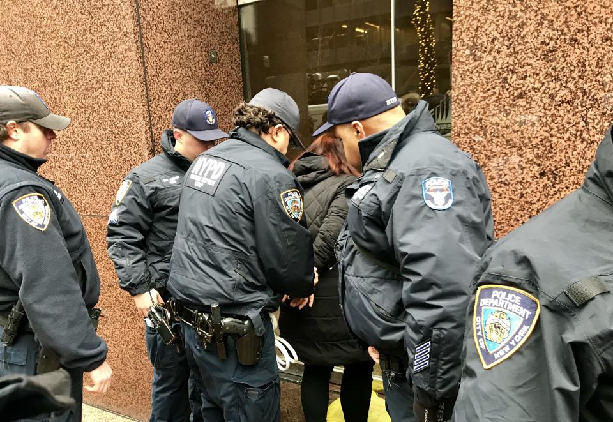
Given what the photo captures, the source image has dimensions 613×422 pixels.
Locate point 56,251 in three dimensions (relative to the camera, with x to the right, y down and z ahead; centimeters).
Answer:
(-108, 17, 200)

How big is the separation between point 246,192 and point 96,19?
90.0 inches

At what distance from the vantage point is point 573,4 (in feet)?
6.65

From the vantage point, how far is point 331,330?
2.64 meters

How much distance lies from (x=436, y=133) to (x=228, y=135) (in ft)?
4.79

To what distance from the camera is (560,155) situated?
83.9 inches

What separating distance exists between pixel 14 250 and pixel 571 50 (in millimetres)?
2551

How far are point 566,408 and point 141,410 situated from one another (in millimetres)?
3883

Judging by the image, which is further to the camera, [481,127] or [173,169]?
[173,169]

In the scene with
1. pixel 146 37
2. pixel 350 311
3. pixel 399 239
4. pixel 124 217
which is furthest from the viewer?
pixel 146 37

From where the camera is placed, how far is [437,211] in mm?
1539

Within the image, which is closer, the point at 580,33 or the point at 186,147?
the point at 580,33

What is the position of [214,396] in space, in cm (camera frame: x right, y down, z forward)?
(-48, 97, 242)

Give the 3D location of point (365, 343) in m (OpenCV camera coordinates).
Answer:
(0.25, 0.56, 1.95)

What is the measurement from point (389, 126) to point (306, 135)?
75.0 inches

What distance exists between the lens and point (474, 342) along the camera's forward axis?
3.48 ft

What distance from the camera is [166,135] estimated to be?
10.5 ft

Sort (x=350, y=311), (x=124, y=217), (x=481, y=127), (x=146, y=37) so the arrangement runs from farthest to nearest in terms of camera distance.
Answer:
(x=146, y=37)
(x=124, y=217)
(x=481, y=127)
(x=350, y=311)

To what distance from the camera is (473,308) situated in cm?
108

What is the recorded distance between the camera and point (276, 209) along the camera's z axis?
2.25 metres

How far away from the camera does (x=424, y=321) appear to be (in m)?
1.50

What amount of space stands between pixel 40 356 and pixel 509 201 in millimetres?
2304

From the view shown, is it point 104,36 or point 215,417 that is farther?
point 104,36
